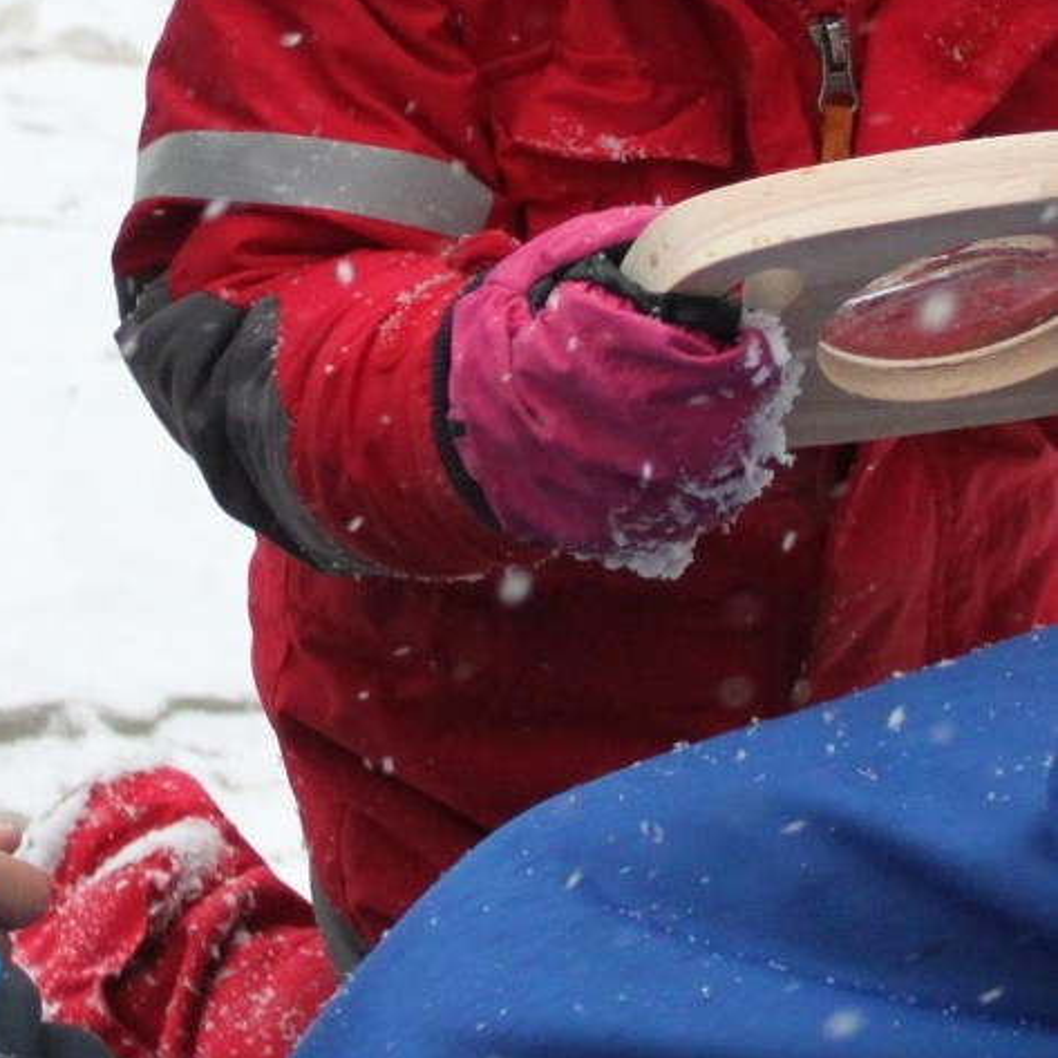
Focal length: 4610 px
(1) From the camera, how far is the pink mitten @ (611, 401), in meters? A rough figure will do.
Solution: ~1.4 m
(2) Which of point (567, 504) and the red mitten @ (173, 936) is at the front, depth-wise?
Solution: point (567, 504)
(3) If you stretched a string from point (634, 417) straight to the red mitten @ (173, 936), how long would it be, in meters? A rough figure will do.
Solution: ~0.5 m
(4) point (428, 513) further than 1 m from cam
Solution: yes
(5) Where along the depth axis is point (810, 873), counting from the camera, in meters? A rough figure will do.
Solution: ~1.2 m
